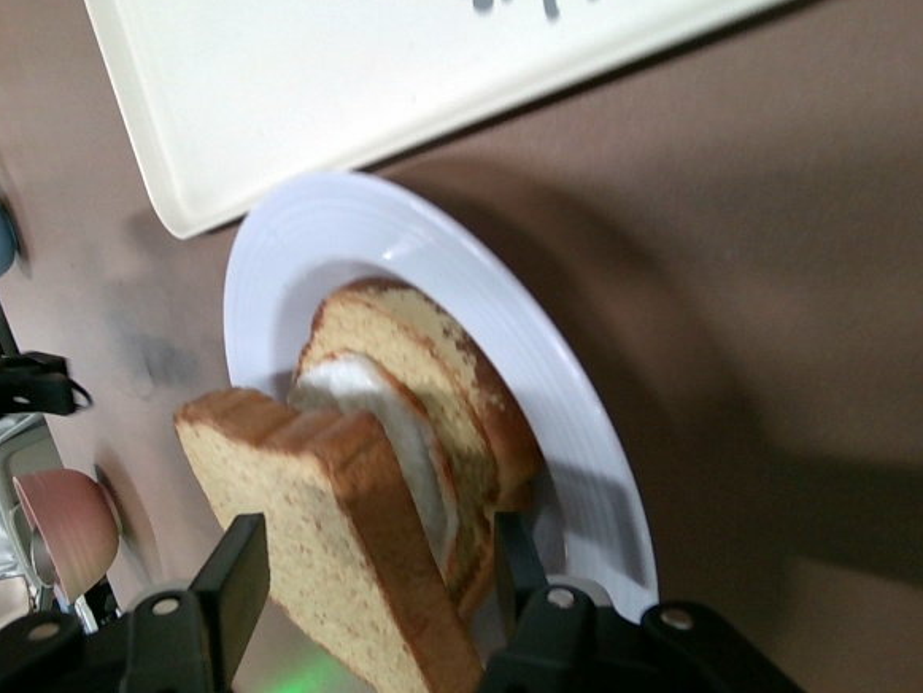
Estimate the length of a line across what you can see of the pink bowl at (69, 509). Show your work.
Physical span ≈ 17.3 cm
Edge pixels: (50, 471), (101, 576)
Span in the image = √((101 - 50)² + (576 - 471)²) = 117 px
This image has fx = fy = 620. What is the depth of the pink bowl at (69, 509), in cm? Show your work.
Distance = focal length × physical span / span in the image = 620 × 17.3 / 117 = 91.7 cm
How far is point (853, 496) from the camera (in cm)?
14.1
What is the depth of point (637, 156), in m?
0.15
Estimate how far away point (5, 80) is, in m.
0.60
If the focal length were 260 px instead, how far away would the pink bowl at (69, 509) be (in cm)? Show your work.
Distance = focal length × physical span / span in the image = 260 × 17.3 / 117 = 38.4 cm
